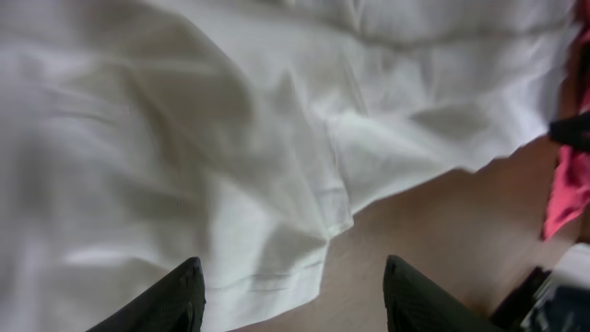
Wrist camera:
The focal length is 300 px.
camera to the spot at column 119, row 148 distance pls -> 12.4 centimetres
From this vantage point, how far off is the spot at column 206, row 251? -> 15.5 centimetres
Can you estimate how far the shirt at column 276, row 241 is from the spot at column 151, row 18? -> 12.9 centimetres
